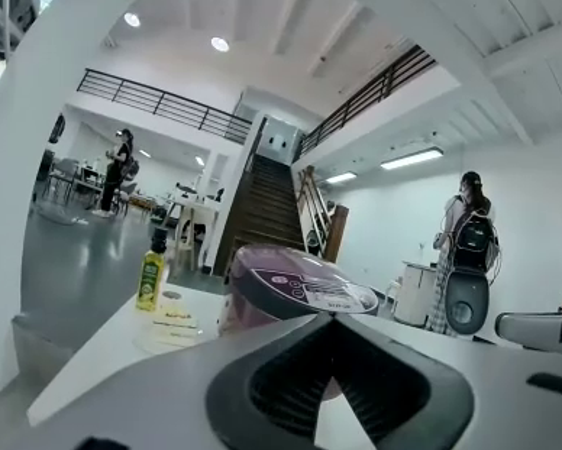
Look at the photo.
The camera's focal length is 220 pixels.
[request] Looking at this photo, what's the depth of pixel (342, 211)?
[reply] Roughly 293.9 cm.
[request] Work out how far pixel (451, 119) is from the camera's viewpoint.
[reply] Roughly 201.1 cm.
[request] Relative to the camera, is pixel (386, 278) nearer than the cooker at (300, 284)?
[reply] No.
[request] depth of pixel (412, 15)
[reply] Roughly 91.7 cm.
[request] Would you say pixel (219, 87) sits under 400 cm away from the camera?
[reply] No.
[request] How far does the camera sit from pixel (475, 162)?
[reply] Roughly 215.0 cm.
